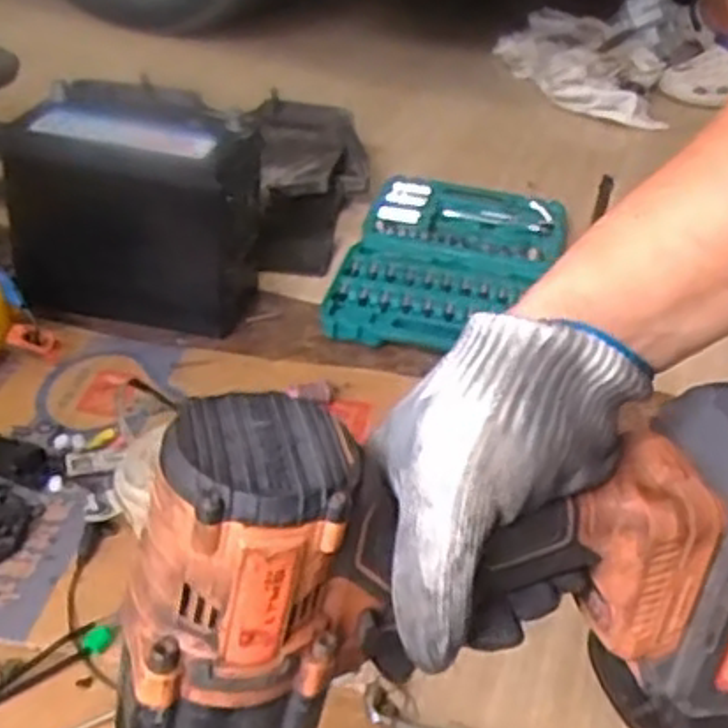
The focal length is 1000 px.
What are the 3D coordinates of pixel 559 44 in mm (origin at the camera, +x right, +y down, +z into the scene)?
(404, -659, 1963)

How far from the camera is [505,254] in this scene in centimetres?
124.8

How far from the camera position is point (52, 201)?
1.053 m

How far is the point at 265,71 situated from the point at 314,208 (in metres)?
0.621

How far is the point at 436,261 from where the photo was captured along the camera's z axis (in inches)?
47.39

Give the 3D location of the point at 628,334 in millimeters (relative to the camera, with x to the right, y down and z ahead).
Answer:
(98, -12, 362)

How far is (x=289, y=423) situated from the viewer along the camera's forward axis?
35.0cm

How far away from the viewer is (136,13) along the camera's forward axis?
182.5 cm

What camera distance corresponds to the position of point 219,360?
1019 mm

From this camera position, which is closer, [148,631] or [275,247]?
[148,631]

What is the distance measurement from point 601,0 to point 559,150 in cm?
112.0

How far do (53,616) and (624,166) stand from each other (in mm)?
1230

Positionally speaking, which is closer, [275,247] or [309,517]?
[309,517]

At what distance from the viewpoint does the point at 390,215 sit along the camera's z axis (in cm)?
130.8

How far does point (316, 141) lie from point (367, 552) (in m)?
1.169

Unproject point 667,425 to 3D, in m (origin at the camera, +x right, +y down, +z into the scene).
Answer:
(0.131, 0.025, 0.423)

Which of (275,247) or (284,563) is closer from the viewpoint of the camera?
(284,563)

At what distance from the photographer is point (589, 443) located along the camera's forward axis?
37.0cm

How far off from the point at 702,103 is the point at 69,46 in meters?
1.272

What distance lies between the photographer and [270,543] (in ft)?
1.050

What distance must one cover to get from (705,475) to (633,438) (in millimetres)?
31
